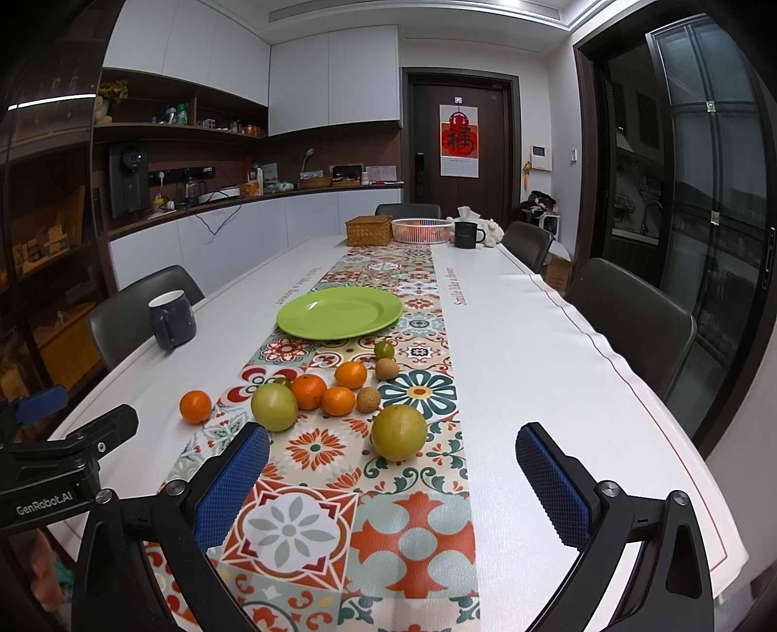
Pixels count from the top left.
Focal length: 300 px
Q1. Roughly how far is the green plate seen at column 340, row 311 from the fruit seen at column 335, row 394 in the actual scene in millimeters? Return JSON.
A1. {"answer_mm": 264}

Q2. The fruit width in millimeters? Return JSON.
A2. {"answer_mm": 36}

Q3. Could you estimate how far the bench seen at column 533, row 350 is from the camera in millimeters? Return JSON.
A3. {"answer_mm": 419}

